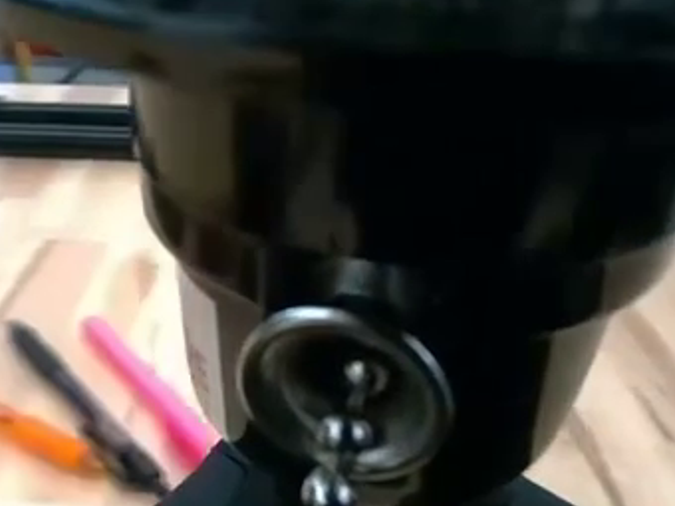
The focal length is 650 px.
Kindly provide the distance between pixel (42, 151) and pixel (116, 181).
1) 3.5 centimeters
2) 5.2 centimeters
3) 7.7 centimeters

3

Does the camera see pixel (394, 459) at a greater distance than pixel (169, 457)?
1) Yes
2) No

2

distance pixel (134, 385) and pixel (118, 211)
1) 7.6 centimeters
2) 16.8 centimeters
3) 24.9 centimeters
4) 11.3 centimeters

2

Can you estimate how far pixel (394, 459) is from pixel (42, 235)?
1) 37.1 centimeters
2) 21.3 centimeters

1

Is pixel (134, 385) located more distant from the camera compared to pixel (118, 211)?
1) No
2) Yes

1

How far away from the viewer does pixel (116, 181) sit?
1) 75.0 centimeters
2) 26.2 centimeters
3) 126.9 centimeters
4) 44.3 centimeters

4

Is pixel (42, 151) or is pixel (42, 235) the farther one from the camera?
1) pixel (42, 151)
2) pixel (42, 235)

1

